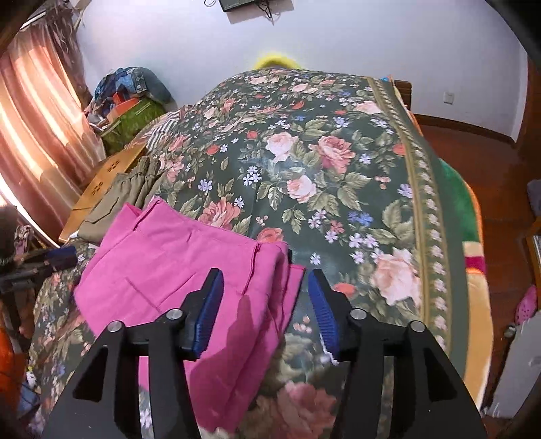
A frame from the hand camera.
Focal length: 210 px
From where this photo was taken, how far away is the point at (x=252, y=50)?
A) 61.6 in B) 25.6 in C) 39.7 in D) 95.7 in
C
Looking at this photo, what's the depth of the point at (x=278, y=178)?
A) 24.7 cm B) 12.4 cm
A
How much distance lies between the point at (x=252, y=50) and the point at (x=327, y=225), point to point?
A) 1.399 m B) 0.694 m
A
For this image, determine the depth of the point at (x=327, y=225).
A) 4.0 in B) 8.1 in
B
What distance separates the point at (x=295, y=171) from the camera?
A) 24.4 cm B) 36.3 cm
A
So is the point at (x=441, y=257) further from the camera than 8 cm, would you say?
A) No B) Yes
B
